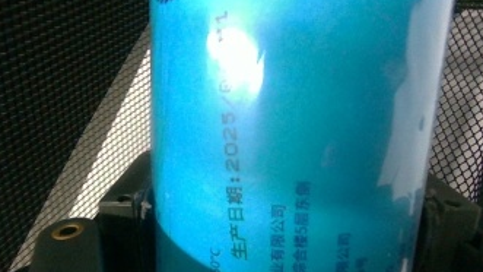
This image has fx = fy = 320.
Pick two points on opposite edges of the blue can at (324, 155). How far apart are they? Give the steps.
Actual span ≈ 5.5 cm
Endpoints: (153, 155), (428, 155)
Apparent span = 428 - 153 = 275 px
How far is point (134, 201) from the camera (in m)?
0.072
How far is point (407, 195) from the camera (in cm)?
6.0
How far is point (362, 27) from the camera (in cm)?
4.9
